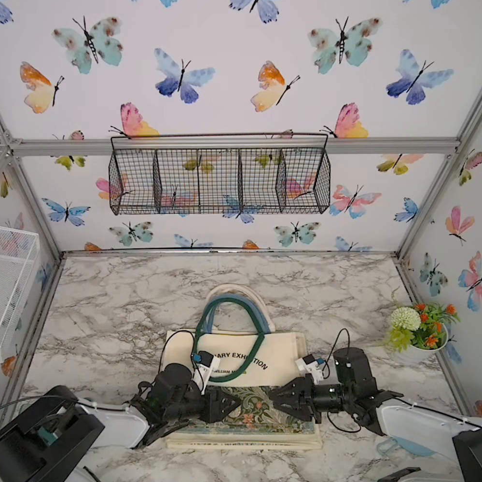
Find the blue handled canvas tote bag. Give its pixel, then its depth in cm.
(211, 316), 103.6 cm
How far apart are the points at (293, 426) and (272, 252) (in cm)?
63.6
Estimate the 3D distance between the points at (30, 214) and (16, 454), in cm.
83.2
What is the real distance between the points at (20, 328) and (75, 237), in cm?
34.3
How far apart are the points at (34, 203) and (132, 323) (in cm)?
46.6
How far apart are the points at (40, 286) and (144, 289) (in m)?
0.355
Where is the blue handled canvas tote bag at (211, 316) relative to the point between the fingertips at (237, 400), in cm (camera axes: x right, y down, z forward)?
-6.0, -18.2, 19.0
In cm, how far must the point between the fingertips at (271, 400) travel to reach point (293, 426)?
7.2
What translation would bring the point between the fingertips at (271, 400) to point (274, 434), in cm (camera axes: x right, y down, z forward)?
0.9, 8.5, 1.9
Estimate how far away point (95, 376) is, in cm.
96.0
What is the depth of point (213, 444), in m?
0.845
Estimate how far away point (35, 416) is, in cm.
47.9
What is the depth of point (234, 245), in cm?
128.2
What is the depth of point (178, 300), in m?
1.116
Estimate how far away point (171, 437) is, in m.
0.840
